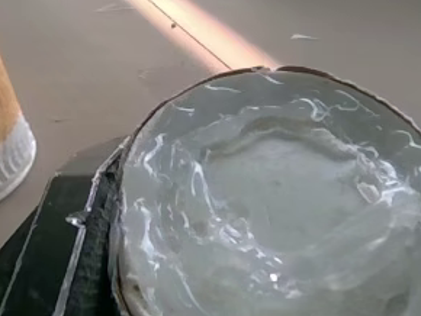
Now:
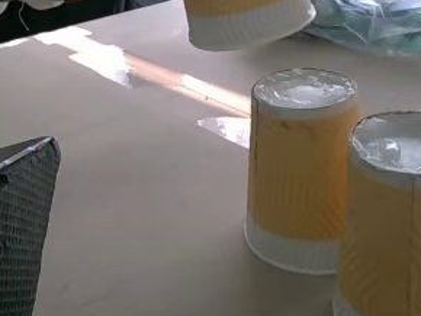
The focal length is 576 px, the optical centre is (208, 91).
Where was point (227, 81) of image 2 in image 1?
[216, 1]
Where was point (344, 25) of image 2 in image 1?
out of view
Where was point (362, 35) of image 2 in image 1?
out of view
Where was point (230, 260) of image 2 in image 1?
out of view
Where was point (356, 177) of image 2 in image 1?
out of view
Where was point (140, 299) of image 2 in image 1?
out of view
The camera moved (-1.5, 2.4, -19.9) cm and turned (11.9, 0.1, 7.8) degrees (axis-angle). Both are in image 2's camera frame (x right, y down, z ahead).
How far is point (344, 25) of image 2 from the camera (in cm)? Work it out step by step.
Same point in image 1: out of view, so can't triangulate
Depth ≈ 57.6 cm
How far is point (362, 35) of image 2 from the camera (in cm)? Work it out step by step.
Same point in image 1: out of view, so can't triangulate
Depth ≈ 56.8 cm
